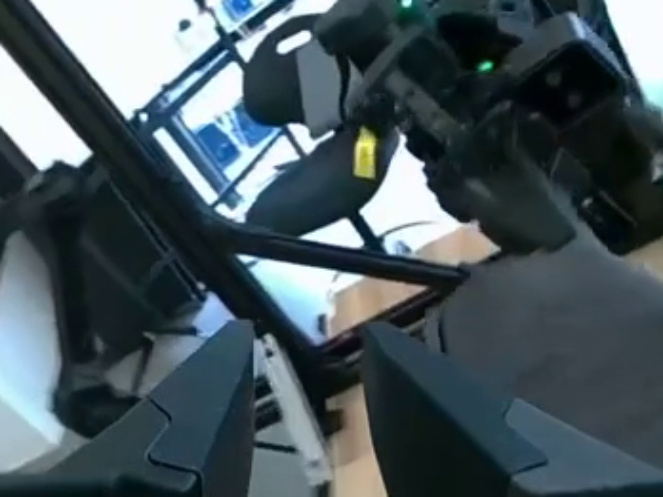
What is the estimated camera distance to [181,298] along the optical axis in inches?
110.95

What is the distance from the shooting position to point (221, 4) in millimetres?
2975

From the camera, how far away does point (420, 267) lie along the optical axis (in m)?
0.608

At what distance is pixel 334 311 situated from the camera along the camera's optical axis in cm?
79.4

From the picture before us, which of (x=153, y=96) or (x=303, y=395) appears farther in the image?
(x=153, y=96)

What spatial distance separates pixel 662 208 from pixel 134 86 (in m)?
2.487

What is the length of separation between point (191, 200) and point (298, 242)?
109 millimetres

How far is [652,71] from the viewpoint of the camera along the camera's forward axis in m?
2.420

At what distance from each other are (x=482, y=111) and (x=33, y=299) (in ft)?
9.226

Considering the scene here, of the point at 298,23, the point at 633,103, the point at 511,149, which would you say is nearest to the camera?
the point at 511,149

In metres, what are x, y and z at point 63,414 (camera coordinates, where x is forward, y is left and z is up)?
(0.675, 0.308, -0.191)

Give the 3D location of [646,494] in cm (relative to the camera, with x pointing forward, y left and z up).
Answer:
(4.4, -2.1, -1.6)

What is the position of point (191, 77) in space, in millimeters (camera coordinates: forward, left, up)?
(2870, 673, 820)

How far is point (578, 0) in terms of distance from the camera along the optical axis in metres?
0.529

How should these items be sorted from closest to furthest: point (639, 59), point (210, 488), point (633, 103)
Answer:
point (210, 488)
point (633, 103)
point (639, 59)

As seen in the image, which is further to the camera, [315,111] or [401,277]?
[315,111]

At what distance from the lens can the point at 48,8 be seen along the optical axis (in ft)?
7.921

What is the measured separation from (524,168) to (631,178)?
1.097ft

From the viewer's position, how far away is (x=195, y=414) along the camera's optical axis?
0.068 m

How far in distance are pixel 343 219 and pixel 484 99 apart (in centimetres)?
125.2

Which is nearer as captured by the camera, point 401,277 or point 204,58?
point 401,277

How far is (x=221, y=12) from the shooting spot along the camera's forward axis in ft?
9.745

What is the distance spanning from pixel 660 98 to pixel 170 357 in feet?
6.932
